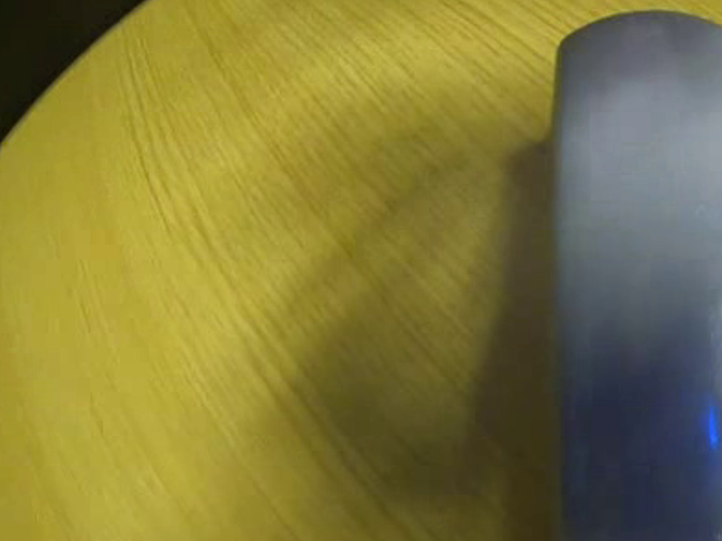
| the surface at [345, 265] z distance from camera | 18 cm. |
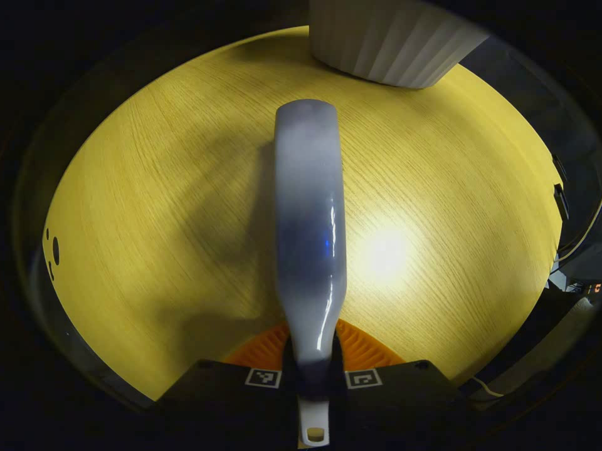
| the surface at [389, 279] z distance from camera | 15 cm. |
